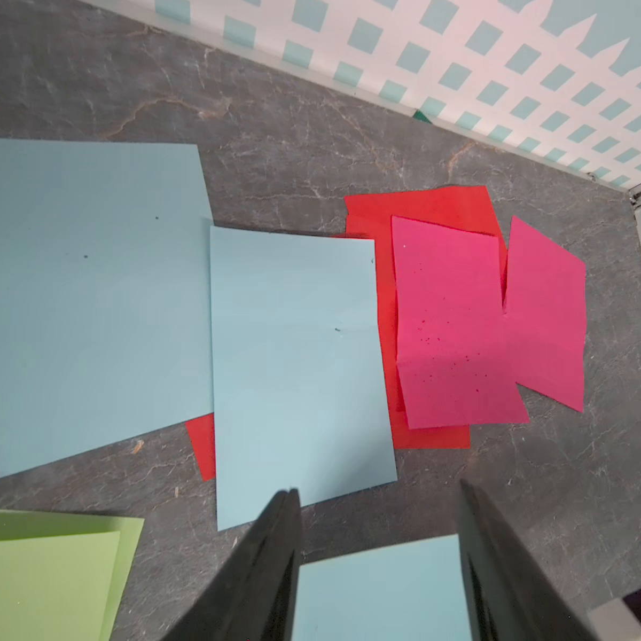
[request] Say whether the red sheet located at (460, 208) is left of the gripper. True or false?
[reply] False.
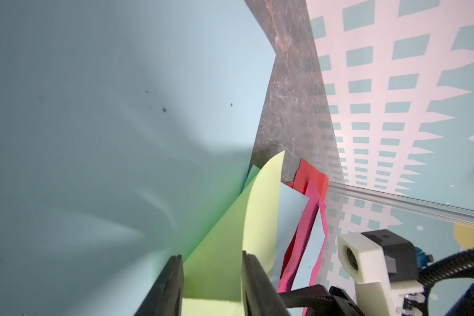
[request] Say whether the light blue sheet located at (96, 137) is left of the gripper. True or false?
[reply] True.
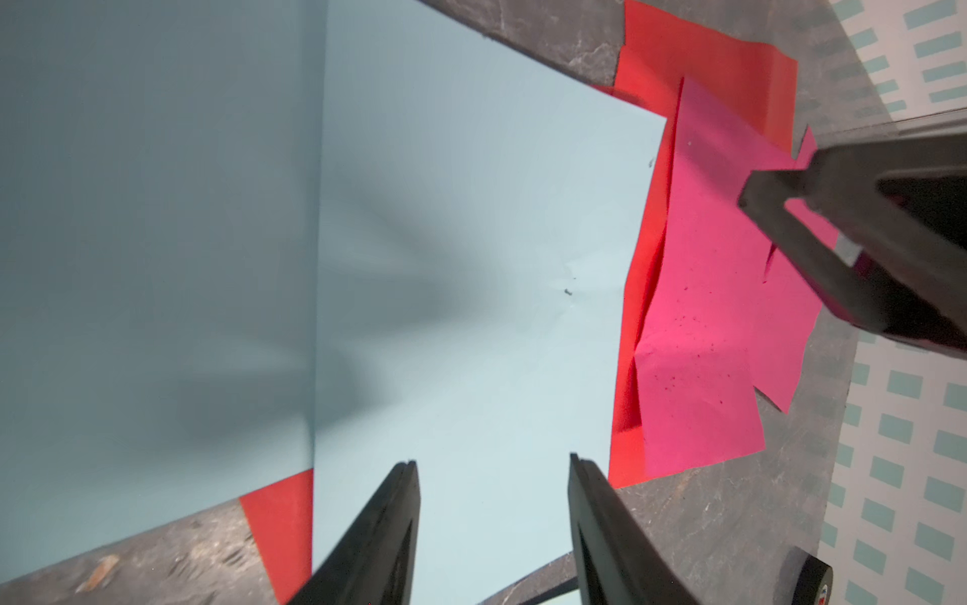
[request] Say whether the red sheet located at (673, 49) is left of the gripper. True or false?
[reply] False.
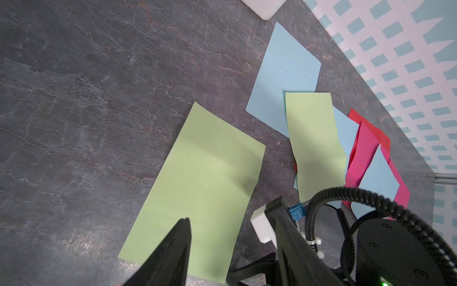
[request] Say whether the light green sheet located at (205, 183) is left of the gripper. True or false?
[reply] True.
